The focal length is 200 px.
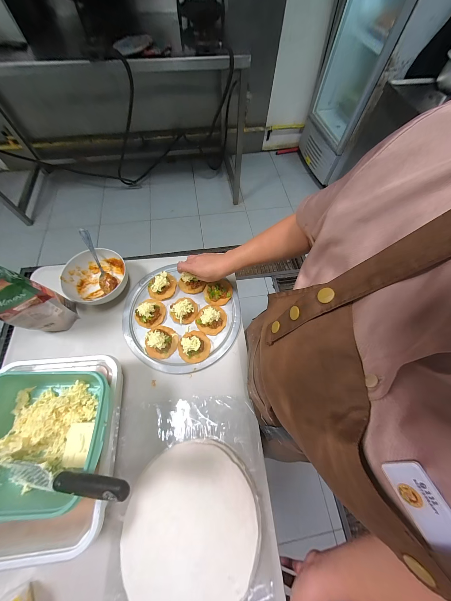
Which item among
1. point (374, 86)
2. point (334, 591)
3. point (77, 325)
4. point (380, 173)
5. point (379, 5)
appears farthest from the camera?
point (379, 5)

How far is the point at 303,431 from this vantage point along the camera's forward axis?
20.6cm

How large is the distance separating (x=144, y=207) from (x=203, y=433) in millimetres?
1815

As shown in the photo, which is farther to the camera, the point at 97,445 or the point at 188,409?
the point at 188,409

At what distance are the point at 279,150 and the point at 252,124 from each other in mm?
399

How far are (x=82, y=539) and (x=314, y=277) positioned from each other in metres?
0.531

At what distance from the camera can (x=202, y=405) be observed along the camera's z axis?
47.7 cm

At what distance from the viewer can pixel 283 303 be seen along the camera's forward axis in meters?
0.258

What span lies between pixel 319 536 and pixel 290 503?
16.6cm

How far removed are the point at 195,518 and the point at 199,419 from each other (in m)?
0.158

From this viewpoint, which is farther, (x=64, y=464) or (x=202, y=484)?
(x=202, y=484)

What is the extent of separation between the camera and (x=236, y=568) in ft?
1.152

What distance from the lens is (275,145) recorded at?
2.322 meters

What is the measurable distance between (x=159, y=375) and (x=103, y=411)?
166 millimetres

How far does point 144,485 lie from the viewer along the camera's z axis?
1.336 ft

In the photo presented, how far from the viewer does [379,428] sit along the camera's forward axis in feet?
0.523

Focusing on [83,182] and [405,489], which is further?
[83,182]

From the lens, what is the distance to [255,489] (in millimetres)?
401

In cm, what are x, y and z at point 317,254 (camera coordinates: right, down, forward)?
(9.9, -5.0, 22.1)

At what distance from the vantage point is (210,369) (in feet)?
1.658

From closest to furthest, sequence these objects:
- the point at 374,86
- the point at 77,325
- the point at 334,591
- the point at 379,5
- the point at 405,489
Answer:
the point at 405,489, the point at 334,591, the point at 77,325, the point at 374,86, the point at 379,5

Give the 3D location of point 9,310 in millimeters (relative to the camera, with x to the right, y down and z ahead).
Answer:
(-443, 21, 419)

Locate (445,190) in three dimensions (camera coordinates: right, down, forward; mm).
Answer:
(147, -74, 137)
